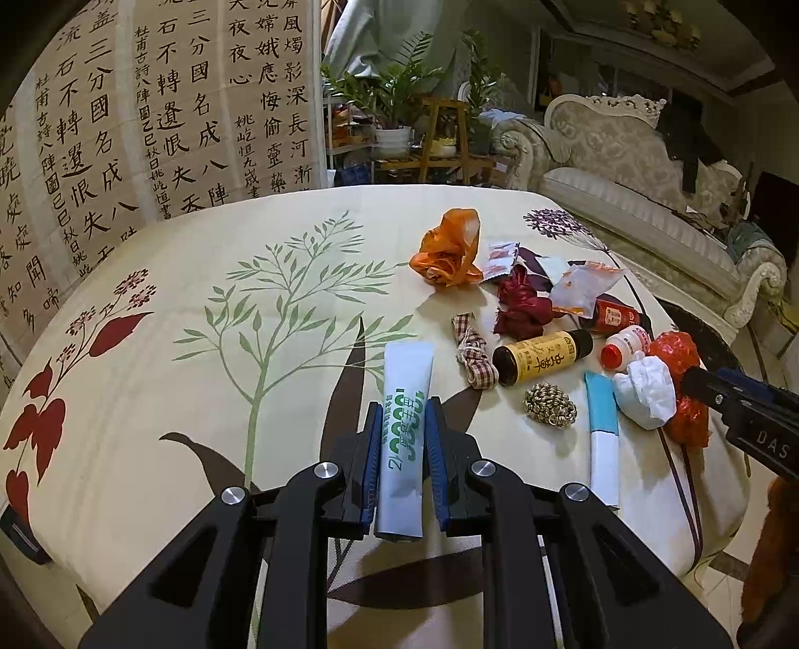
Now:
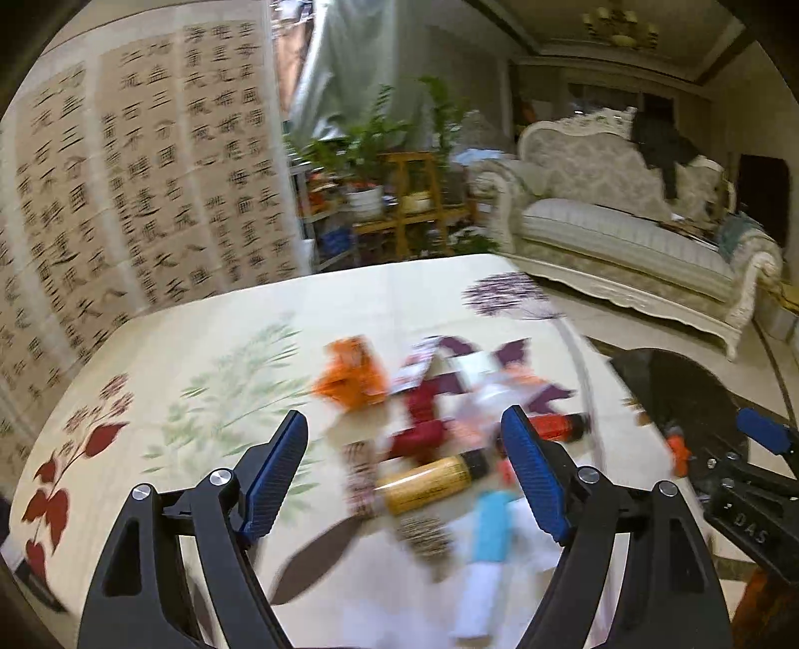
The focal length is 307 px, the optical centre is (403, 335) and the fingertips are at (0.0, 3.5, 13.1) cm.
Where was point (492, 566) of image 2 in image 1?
[611, 434]
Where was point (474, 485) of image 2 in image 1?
[575, 365]
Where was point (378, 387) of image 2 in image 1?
[476, 269]
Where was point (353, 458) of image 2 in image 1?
[464, 328]
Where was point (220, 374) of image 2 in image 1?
[275, 258]
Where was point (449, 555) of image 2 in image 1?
[569, 426]
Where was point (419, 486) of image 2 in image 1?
[544, 353]
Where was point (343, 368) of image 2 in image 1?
[452, 239]
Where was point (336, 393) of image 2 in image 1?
[437, 266]
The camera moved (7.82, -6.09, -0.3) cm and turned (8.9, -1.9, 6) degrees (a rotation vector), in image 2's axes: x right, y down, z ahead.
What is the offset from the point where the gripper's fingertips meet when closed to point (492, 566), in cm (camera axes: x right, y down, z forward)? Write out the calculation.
Same point in image 1: (611, 434)
Lens distortion: too large to triangulate
Estimated depth ~ 12.5 cm
Right of the camera ~ 4.8 cm
Down from the camera ~ 12.4 cm
From the fingertips = (right, down, depth) - fingertips = (4.8, 12.4, 12.5) - (0.0, 3.5, 13.1) = (4.8, 8.9, -0.6) cm
Between the fingers? no
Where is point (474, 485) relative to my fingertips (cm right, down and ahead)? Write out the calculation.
Same point in image 1: (575, 365)
Lens distortion: too large to triangulate
Estimated depth ~ 17.7 cm
Right of the camera ~ 4.6 cm
Down from the camera ~ 9.6 cm
From the fingertips = (right, down, depth) - fingertips = (4.6, 9.6, 17.7) - (0.0, 3.5, 13.1) = (4.6, 6.1, 4.6) cm
Between the fingers? no
